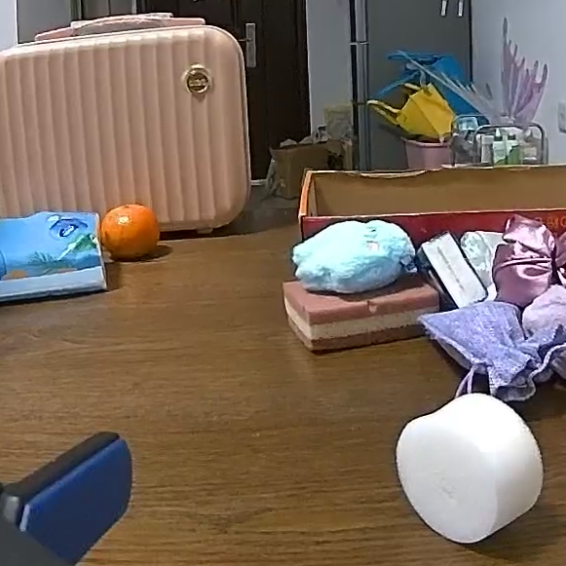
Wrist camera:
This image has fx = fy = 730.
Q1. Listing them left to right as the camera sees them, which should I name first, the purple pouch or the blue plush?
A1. The blue plush.

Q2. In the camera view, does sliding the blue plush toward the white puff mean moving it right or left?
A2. Right.

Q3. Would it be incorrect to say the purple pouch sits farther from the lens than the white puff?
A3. No.

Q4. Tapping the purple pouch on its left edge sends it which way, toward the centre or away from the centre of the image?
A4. Away from the centre.

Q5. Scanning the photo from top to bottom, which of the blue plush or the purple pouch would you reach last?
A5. The purple pouch.

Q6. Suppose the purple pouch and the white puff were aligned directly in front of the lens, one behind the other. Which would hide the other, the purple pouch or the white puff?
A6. The white puff.

